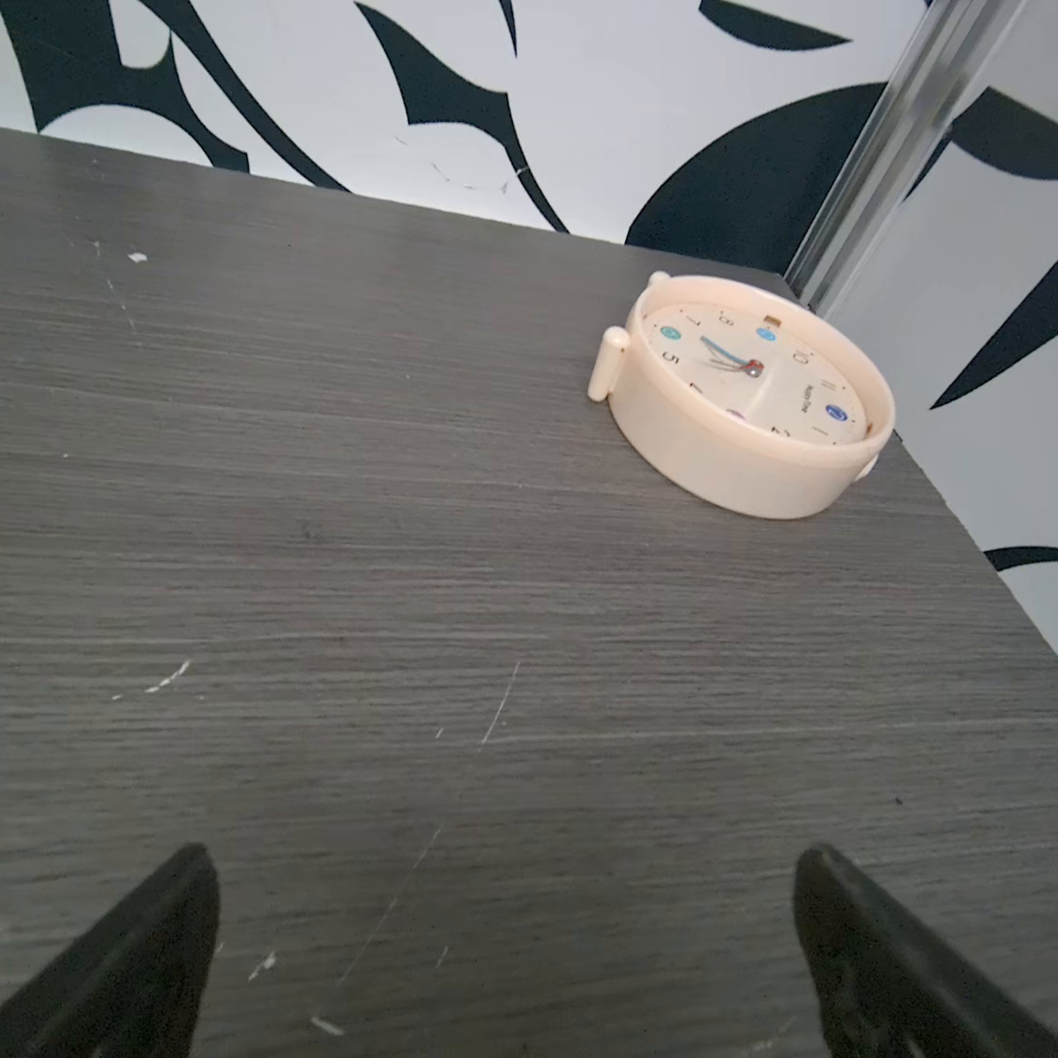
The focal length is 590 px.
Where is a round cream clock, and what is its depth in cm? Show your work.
Position in the image: (750, 402)
Opposite edges: (626, 322), (863, 475)
Span in pixels = √((863 - 626)² + (475 - 322)²) = 282 px
Actual span ≈ 11.1 cm
Distance = focal length · actual span / span in pixels = 590 · 11.1 / 282 = 23.2 cm
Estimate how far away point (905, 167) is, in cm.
38.2
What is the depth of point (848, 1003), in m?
0.080
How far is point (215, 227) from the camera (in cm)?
31.6
